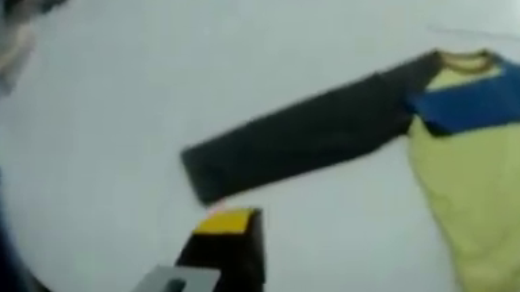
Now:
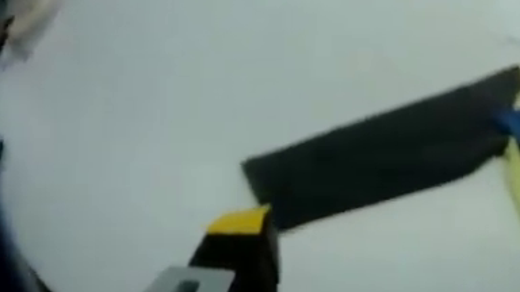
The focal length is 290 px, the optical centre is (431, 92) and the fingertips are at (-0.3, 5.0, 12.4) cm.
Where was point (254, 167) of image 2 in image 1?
[190, 155]
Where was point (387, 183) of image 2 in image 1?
[296, 161]
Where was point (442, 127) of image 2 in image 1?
[350, 112]
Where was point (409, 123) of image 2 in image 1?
[320, 110]
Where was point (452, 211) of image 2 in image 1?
[357, 188]
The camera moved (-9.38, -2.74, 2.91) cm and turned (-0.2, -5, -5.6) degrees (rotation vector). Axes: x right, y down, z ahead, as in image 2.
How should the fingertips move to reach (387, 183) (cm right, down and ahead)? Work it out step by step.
In image 1: (296, 161)
Lens distortion: too large to triangulate
Estimated depth: about 28.8 cm
Right of the camera: about -4.5 cm
Down from the camera: about 9.5 cm
From the fingertips = (right, down, depth) - fingertips = (-4.5, 9.5, 28.8) - (-0.3, 5.0, 12.4) = (-4.2, 4.5, 16.4) cm
Between the fingers? no
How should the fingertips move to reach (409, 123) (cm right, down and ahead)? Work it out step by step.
In image 1: (320, 110)
Lens distortion: too large to triangulate
Estimated depth: about 35.7 cm
Right of the camera = (x - centre x) * depth / focal length = (409 - 431) * 35.7 / 290 = -2.7 cm
Down from the camera = (y - centre y) * depth / focal length = (123 - 92) * 35.7 / 290 = 3.8 cm
From the fingertips = (right, down, depth) - fingertips = (-2.7, 3.8, 35.7) - (-0.3, 5.0, 12.4) = (-2.4, -1.2, 23.3) cm
Between the fingers? no
